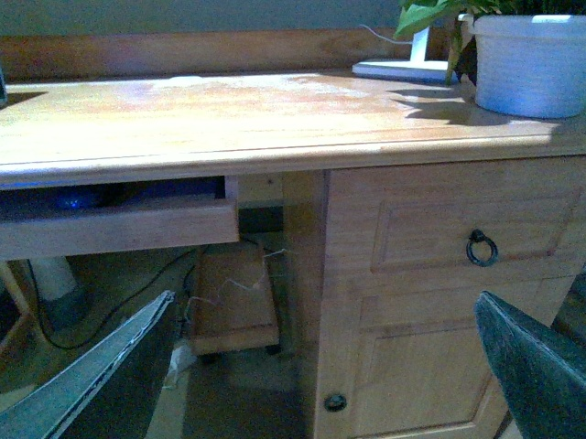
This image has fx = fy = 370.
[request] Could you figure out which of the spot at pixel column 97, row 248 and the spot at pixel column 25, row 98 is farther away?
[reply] spot at pixel column 25, row 98
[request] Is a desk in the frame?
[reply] yes
